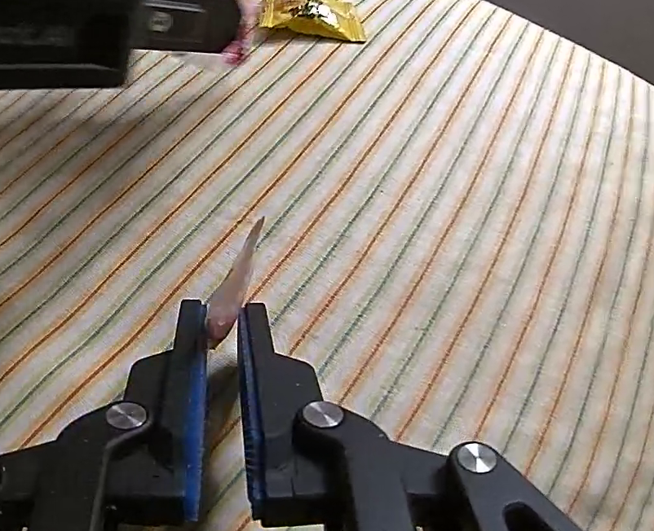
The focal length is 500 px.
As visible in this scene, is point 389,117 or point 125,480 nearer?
point 125,480

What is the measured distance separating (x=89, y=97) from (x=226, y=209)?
0.080m

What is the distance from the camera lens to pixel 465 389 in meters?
0.135

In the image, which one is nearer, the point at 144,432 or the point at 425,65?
the point at 144,432

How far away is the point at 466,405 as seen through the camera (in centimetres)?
13.3

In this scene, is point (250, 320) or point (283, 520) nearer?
point (283, 520)

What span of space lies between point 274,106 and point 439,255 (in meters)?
0.082

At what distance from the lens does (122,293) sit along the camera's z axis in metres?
0.136

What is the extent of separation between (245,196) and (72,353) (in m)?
0.073

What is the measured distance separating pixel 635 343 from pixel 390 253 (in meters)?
0.092

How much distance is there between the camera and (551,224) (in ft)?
0.543

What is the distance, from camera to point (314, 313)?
14.2 cm

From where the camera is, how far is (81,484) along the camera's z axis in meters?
0.061

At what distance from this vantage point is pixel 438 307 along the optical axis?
0.147 m

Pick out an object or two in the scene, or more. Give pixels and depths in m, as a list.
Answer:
- yellow packet (314, 16): 0.198 m
- thin pink candy wrapper (236, 283): 0.136 m

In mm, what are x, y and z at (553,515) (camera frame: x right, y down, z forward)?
(36, 38, 64)

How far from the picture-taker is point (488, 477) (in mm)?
72

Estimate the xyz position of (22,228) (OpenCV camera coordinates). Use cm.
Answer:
(-9.8, -1.0, 14.2)
